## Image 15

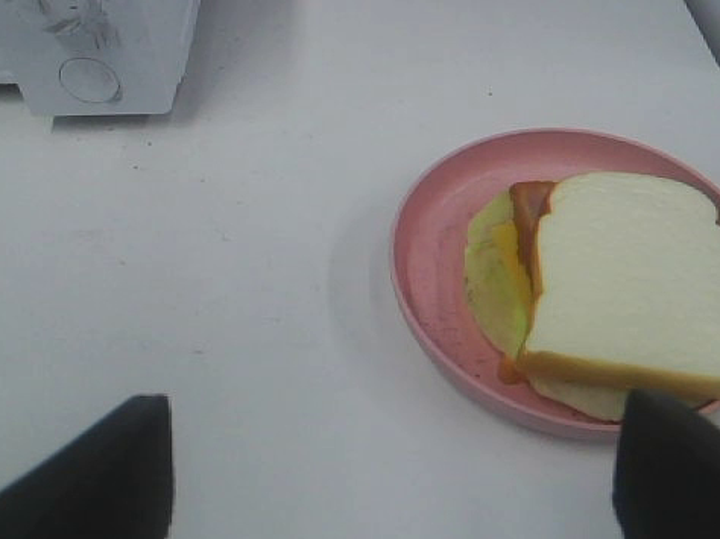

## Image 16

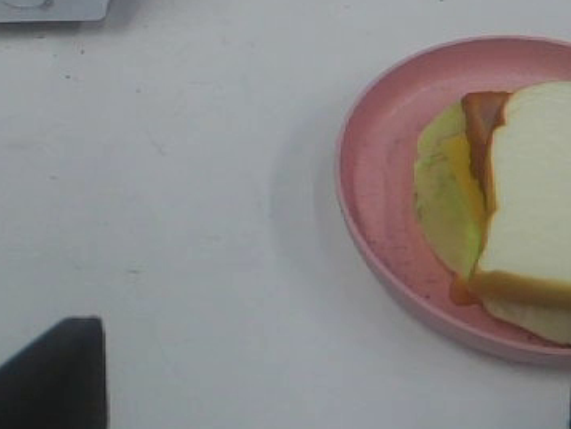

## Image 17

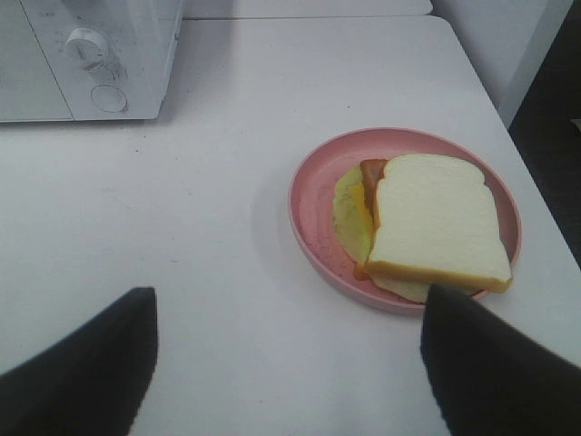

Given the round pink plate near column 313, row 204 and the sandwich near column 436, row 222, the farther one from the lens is the round pink plate.
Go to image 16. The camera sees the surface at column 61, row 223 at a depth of 442 mm.
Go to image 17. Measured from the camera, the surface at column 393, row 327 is 371 mm away.
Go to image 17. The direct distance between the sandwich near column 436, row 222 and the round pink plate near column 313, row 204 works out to 119 mm.
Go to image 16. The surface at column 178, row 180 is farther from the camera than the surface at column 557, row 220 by 94 mm.
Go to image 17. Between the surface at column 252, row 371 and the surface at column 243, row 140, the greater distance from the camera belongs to the surface at column 243, row 140.
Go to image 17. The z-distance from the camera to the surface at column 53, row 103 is 492 mm.
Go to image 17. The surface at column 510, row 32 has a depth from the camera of 545 mm.
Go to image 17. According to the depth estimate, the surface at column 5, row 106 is 494 mm from the camera.
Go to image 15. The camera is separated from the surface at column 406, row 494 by 363 mm.
